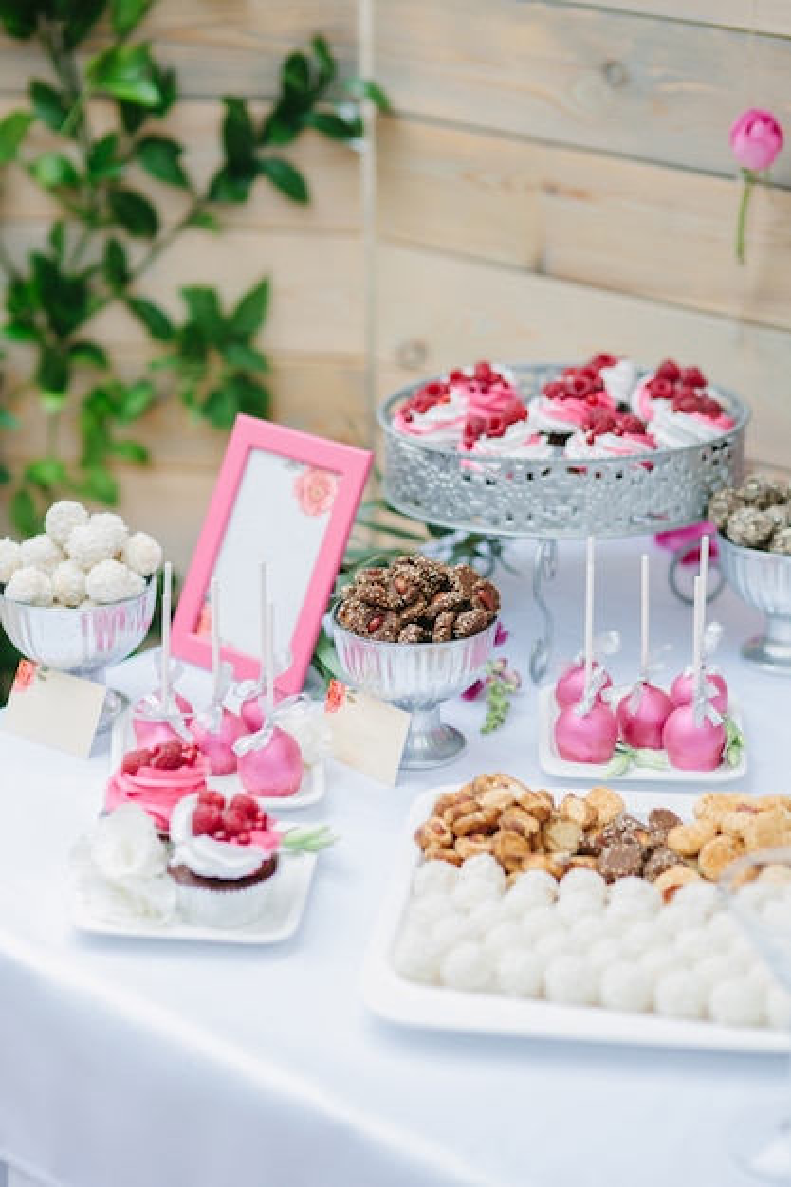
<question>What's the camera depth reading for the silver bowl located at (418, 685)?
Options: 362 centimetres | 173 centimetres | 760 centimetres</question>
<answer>173 centimetres</answer>
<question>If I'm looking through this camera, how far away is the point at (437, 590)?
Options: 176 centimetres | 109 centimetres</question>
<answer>176 centimetres</answer>
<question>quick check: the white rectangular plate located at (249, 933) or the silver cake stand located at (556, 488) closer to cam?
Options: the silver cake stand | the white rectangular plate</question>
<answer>the white rectangular plate</answer>
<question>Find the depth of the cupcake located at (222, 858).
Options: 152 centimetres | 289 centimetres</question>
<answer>152 centimetres</answer>
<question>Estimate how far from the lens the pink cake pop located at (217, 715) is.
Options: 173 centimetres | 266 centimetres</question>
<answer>173 centimetres</answer>
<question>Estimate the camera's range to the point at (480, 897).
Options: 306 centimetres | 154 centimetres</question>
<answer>154 centimetres</answer>
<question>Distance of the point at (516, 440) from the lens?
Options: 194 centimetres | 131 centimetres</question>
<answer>194 centimetres</answer>
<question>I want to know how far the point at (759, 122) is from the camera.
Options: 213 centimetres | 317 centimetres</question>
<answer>213 centimetres</answer>
